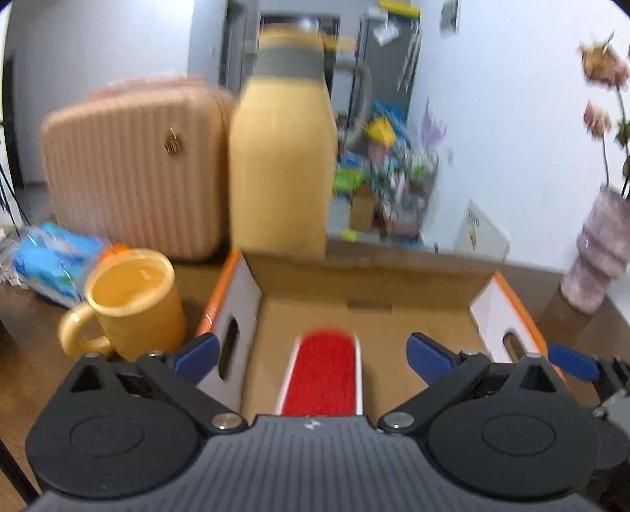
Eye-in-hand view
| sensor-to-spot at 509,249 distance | 987 mm |
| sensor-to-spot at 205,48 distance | 2125 mm |
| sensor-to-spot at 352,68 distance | 290 mm |
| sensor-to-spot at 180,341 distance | 284 mm |
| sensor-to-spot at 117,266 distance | 267 mm |
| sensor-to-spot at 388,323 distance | 346 mm |
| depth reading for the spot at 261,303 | 350 mm |
